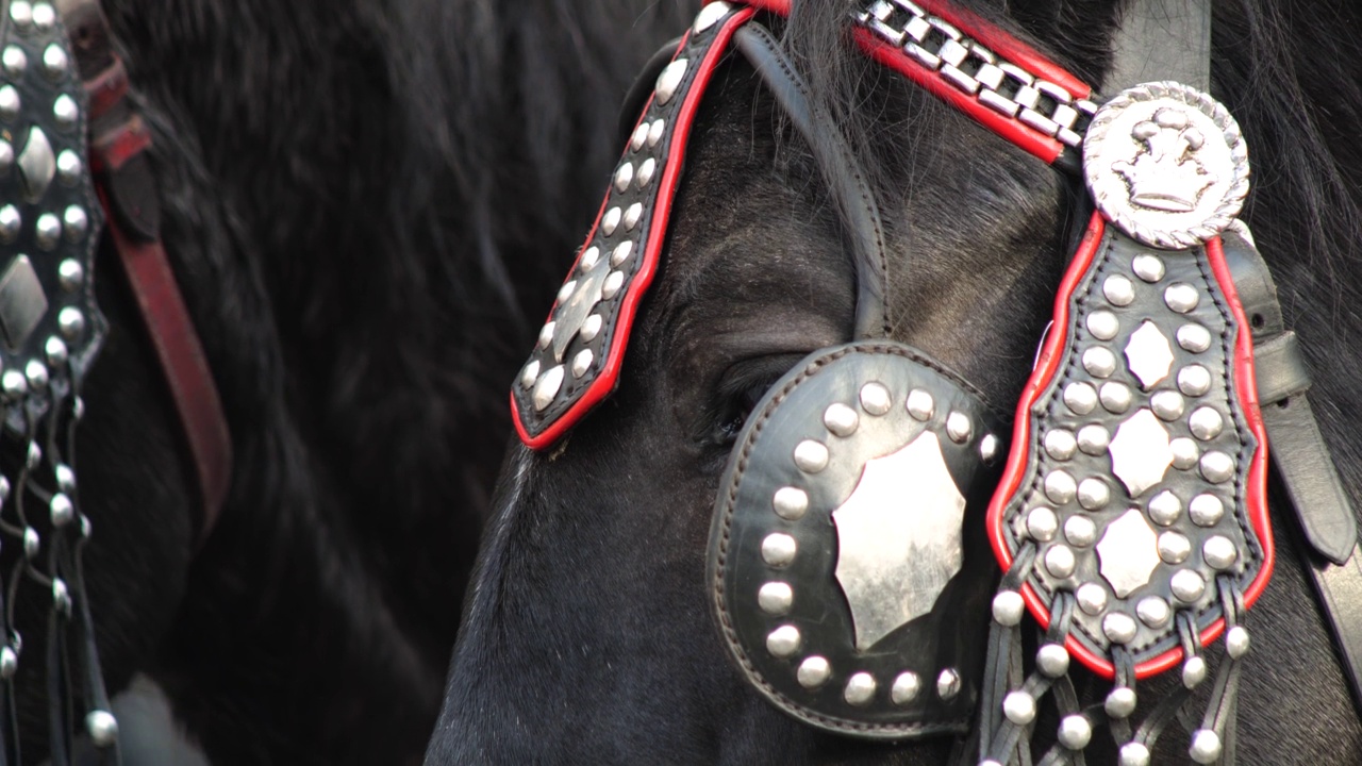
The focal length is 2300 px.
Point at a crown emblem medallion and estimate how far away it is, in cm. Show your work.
Position in the image: (1166, 164)
Edge pixels: (1105, 104), (1227, 226)
Size in pixels = √((1227 - 1105)² + (226 - 104)²) = 173 px
Real size ≈ 5.9 cm
Distance from the camera = focal length · real size / size in pixels = 2300 · 5.9 / 173 = 78.4 cm
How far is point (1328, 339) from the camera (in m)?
0.81
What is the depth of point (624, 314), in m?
0.82
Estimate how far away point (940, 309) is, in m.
0.80
